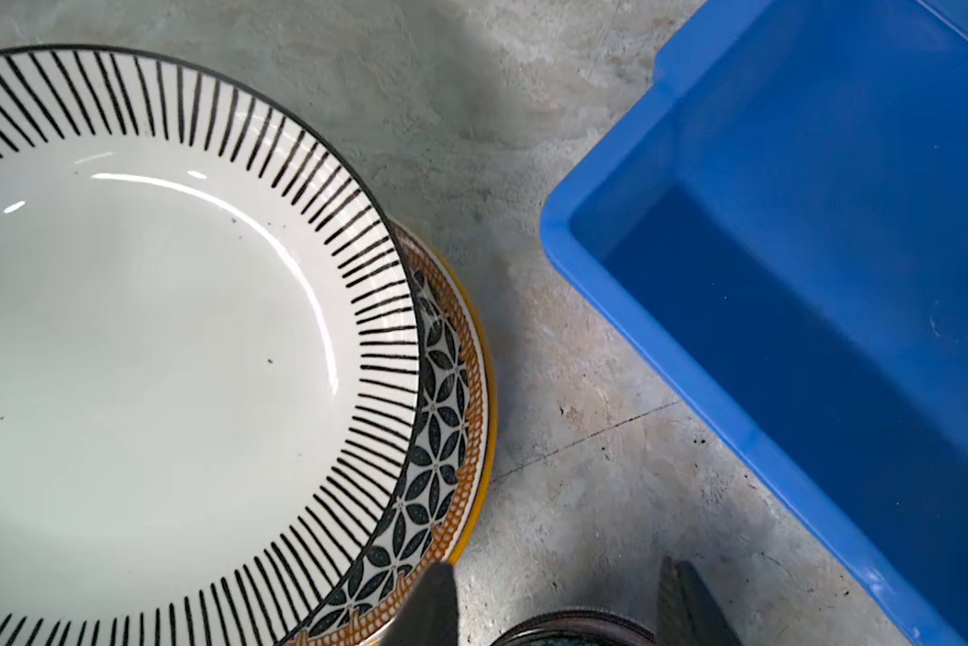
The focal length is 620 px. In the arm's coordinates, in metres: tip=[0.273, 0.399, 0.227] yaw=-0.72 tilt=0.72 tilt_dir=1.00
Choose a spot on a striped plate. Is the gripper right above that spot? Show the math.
Striped plate: pixel (58, 473)
Spot straight below the gripper: (604, 461)
Gap right in the image ≈ -0.185 m
Gap up in the image ≈ 0.005 m
Image right, in the arm's axes = (cos(yaw), sin(yaw)) = (cos(-0.72), sin(-0.72)) = (0.752, -0.659)
Image up, in the arm's axes = (-sin(yaw), cos(yaw)) = (0.659, 0.752)
Move = gap right × image right + gap up × image up = -0.185 × (0.752, -0.659) + 0.005 × (0.659, 0.752) = (-0.136, 0.126) m
Target = tip + move = (0.273, 0.399) + (-0.136, 0.126) = (0.137, 0.525) m
Distance to move = √((-0.136)² + 0.126²) = 0.185 m
Lined up (within 0.02 m)? 0.185 ≥ 0.02, so no
